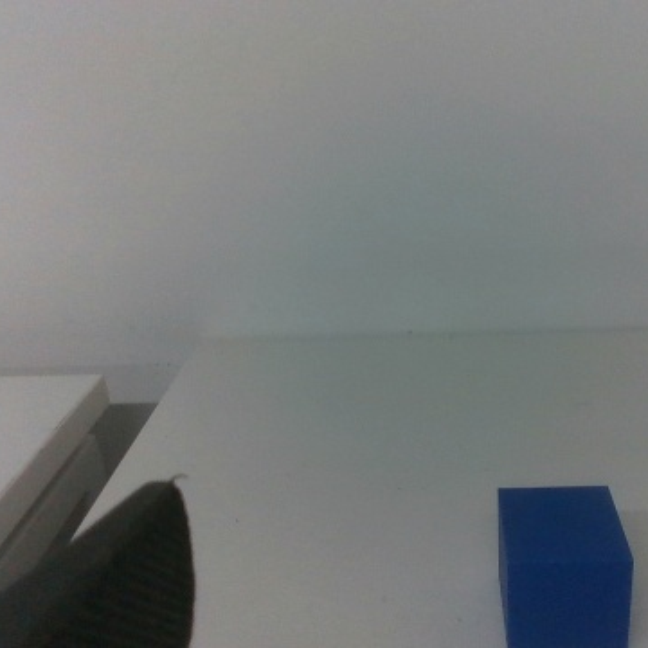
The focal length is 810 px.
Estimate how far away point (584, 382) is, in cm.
56.2
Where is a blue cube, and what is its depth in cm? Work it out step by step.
Position in the image: (564, 562)
Edges: (501, 567), (632, 567)
Size in the image = 632 - 501 = 131 px
Real size ~ 5.0 cm
Depth = focal length * real size / size in the image = 810 * 5.0 / 131 = 30.9 cm
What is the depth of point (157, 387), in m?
0.68
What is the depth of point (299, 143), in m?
0.59
